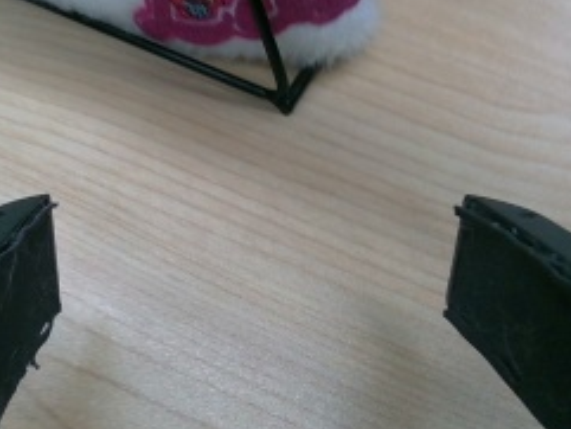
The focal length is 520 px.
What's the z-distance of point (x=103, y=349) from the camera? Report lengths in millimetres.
Depth: 112 mm.
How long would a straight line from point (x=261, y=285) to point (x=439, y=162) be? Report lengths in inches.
Around 2.5 in.
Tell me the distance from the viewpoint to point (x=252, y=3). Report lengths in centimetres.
Around 12.9 cm.
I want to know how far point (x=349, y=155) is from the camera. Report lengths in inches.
Its depth is about 5.9 in.
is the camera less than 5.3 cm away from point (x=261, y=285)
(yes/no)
no
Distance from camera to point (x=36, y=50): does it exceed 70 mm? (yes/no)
yes
